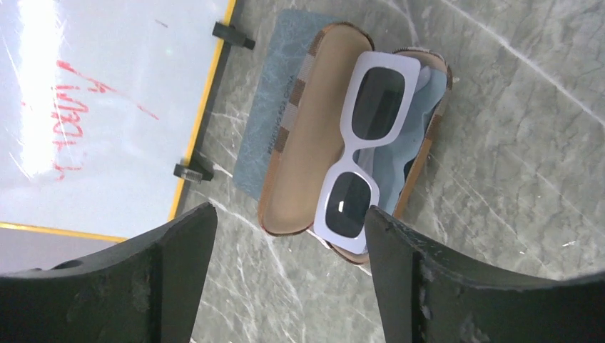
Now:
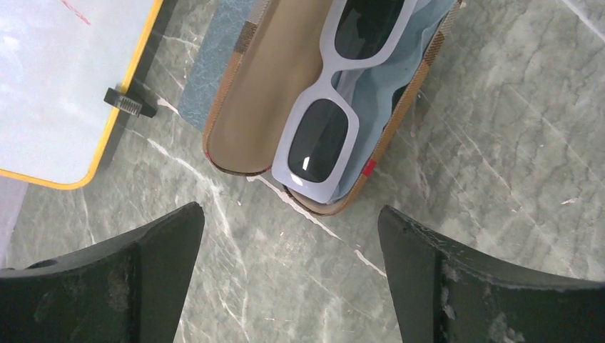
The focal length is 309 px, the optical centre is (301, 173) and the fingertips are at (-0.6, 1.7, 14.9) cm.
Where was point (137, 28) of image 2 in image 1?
[192, 113]
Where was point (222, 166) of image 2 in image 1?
[274, 233]
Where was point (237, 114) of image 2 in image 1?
[281, 195]
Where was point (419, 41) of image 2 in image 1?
[421, 120]
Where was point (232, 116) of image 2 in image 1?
[277, 197]
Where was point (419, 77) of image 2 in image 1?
[425, 149]
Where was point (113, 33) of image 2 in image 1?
[174, 121]
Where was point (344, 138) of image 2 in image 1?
[369, 202]
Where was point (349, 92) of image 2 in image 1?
[368, 163]
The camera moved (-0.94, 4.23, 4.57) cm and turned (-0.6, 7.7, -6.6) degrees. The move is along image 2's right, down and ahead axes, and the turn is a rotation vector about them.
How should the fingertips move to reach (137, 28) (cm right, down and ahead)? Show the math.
In image 1: (192, 113)
Lens distortion: small
Without the rotation = (192, 113) rotated by (0.6, -7.7, 6.6) degrees = (151, 91)
Parallax in y = 91 - 28 = 63 px
Pixels from centre = 91 - 173 = -82 px
Depth = (focal length * move down - pixels from centre * move ahead) / parallax = (309 * 4.23 - (-82) * 4.57) / 63 = (1307.07 - (-374.74)) / 63 = 1681.81 / 63 = 26.7 cm
Right of the camera: about -14.4 cm
Down from the camera: about -12.7 cm
Offset = (right, down, depth) - fingertips = (-14.4, -12.7, 26.7) - (-0.6, 1.7, 14.9) = (-13.8, -14.4, 11.8) cm
Would the fingertips close on that exact spot? no
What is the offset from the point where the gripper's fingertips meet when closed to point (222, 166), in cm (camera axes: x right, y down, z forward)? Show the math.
In image 1: (274, 233)
Lens distortion: small
Without the rotation = (274, 233) rotated by (0.6, -7.7, 6.6) degrees = (225, 225)
Parallax in y = 225 - 166 = 59 px
Pixels from centre = 225 - 173 = 52 px
Depth = (focal length * move down - pixels from centre * move ahead) / parallax = (309 * 4.23 - 52 * 4.57) / 59 = (1307.07 - 237.64) / 59 = 1069.43 / 59 = 18.1 cm
Right of the camera = (x - centre x) * depth / focal length = (222 - 301) * 18.1 / 309 = -4.6 cm
Down from the camera = (y - centre y) * depth / focal length = (166 - 173) * 18.1 / 309 = -0.4 cm
Offset = (right, down, depth) - fingertips = (-4.6, -0.4, 18.1) - (-0.6, 1.7, 14.9) = (-4.0, -2.1, 3.2) cm
Would the fingertips close on that exact spot? no
